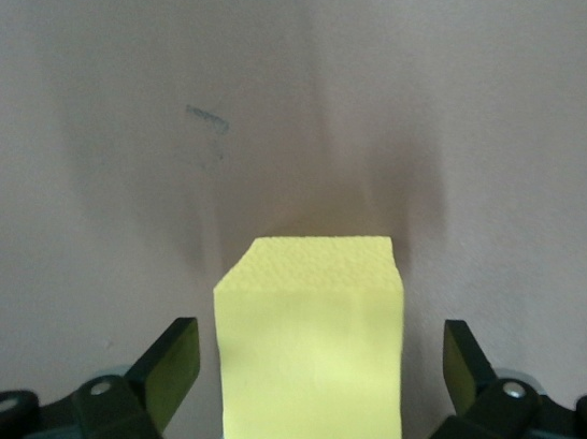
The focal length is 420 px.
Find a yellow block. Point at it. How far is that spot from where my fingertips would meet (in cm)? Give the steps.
Where the fingertips would meet: at (321, 343), depth ≈ 16.4 cm
Yellow block: at (309, 307), depth ≈ 12.4 cm
Ahead = object depth - fingertip depth = 12.4 - 16.4 = -4.0 cm
Right of the fingertips ≈ -0.1 cm
Down from the fingertips ≈ -2.6 cm
Total distance = √(ahead² + right² + down²) = √((-4.0)² + (-0.1)² + (-2.6)²) = 4.8 cm
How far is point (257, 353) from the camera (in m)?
0.127
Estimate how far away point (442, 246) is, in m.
0.185
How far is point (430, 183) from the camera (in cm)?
18.1
